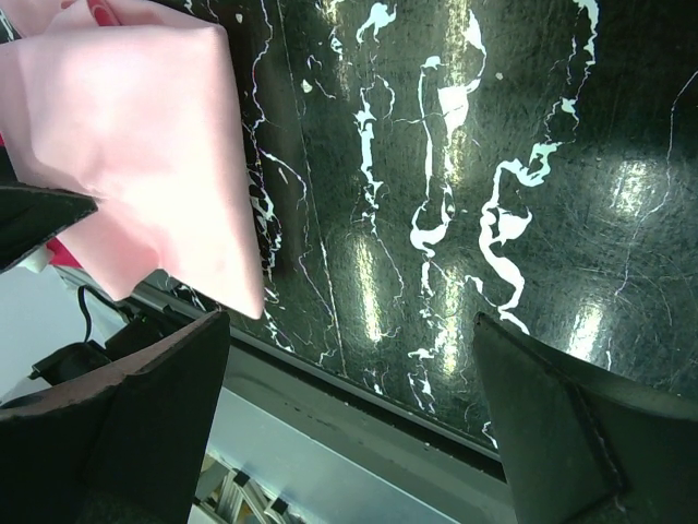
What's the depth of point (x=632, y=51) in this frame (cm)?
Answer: 13.9 cm
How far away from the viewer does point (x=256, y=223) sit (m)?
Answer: 0.319 m
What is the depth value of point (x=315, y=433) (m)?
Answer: 0.505 m
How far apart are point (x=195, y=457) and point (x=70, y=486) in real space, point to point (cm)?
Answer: 5.5 cm
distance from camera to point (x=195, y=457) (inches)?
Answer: 4.6 in
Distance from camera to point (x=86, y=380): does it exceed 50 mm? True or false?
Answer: true
